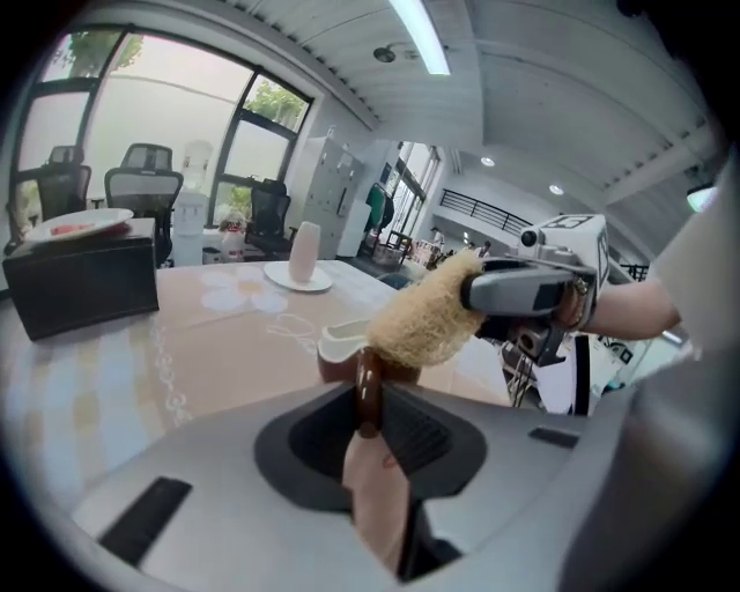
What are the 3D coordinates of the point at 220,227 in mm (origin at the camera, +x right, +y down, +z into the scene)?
(-1816, -848, 1703)

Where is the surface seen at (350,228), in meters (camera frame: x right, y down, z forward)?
(-0.273, -1.146, 2.850)

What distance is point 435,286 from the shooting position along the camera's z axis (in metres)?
0.105

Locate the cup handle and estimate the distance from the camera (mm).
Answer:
(368, 393), 99 mm

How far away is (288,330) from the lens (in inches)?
9.01

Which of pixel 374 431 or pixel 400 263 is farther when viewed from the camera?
pixel 400 263

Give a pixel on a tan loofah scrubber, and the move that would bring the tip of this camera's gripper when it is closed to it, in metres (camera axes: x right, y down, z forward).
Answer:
[421, 319], offset (0.025, -0.039, -0.008)

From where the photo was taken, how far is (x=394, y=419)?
0.271ft

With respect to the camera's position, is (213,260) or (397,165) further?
(397,165)

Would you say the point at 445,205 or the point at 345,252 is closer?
the point at 345,252

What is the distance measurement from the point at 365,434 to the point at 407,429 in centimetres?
3.4

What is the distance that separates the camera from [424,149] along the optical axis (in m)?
3.847

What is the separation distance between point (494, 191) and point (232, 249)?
19.605ft

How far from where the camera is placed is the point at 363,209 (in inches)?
112.64

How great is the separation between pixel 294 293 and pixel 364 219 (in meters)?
3.004

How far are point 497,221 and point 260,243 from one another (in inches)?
217.37

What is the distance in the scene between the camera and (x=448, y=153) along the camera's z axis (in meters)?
3.864

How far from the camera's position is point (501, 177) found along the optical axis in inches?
139.05

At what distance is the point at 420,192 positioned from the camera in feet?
14.444
